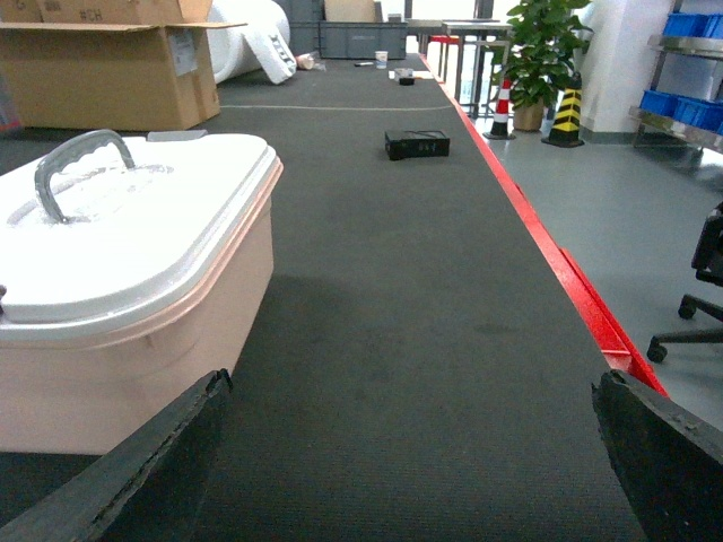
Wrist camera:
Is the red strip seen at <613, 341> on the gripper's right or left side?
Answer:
right
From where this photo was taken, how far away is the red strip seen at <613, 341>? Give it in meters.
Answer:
0.458 m
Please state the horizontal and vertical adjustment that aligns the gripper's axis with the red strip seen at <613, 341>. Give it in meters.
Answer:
right 0.237 m; down 0.213 m
